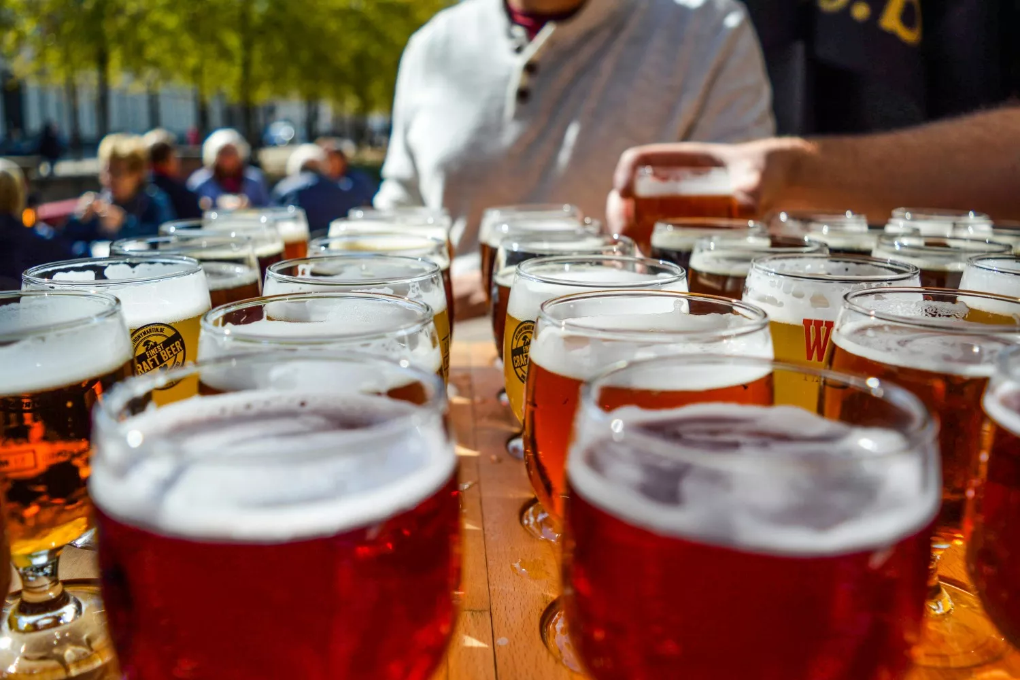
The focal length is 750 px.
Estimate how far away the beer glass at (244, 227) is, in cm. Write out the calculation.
Edge pixels: (160, 227), (285, 254)
Physical span ~ 8.7 cm
Apparent span = sqrt((285 - 160)**2 + (254 - 227)**2) = 128 px
Distance from the camera = focal length * physical span / apparent span = 750 * 8.7 / 128 = 51.0 cm
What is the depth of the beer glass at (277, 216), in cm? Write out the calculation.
Edge pixels: (204, 218), (305, 213)
Physical span ~ 7.9 cm
Apparent span = sqrt((305 - 204)**2 + (218 - 213)**2) = 101 px
Distance from the camera = focal length * physical span / apparent span = 750 * 7.9 / 101 = 58.7 cm
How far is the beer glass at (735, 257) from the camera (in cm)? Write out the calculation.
Edge pixels: (688, 273), (828, 251)
Physical span ~ 7.9 cm
Apparent span = sqrt((828 - 688)**2 + (273 - 251)**2) = 142 px
Distance from the camera = focal length * physical span / apparent span = 750 * 7.9 / 142 = 41.7 cm
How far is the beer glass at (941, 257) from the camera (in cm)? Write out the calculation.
Edge pixels: (874, 245), (1010, 253)
Physical span ~ 7.4 cm
Apparent span = sqrt((1010 - 874)**2 + (253 - 245)**2) = 136 px
Distance from the camera = focal length * physical span / apparent span = 750 * 7.4 / 136 = 40.8 cm
